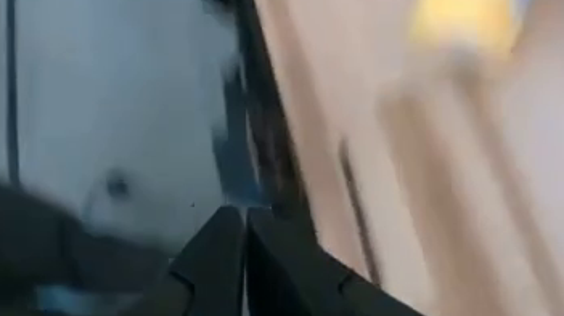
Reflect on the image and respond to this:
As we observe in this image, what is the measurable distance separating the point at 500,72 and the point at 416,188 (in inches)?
2.80

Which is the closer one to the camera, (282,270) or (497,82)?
(282,270)

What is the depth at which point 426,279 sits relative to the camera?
28.1 cm

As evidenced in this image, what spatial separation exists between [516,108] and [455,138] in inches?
1.22

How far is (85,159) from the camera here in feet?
5.10

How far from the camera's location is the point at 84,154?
1.56 m

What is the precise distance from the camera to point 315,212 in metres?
0.32

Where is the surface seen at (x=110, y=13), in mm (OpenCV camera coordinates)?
(-564, -476, 1635)

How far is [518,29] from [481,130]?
0.168ft

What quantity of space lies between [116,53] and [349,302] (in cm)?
164.9

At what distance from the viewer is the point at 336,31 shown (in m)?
0.33

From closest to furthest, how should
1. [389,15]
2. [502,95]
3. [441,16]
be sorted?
[441,16] < [502,95] < [389,15]

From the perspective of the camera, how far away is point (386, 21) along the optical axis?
12.51 inches

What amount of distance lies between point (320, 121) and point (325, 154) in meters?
0.02

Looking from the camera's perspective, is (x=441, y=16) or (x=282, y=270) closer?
(x=282, y=270)

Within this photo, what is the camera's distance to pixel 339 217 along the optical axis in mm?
309

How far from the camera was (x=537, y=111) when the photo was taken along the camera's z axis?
10.67 inches

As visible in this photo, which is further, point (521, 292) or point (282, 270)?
point (521, 292)

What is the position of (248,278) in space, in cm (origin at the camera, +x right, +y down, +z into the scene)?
(-0.6, 2.2, 9.6)

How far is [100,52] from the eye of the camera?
1623mm

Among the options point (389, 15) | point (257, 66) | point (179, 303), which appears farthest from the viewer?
point (257, 66)

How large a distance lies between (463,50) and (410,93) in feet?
0.11

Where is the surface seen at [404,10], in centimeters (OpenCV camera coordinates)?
(6.9, -8.6, 31.3)
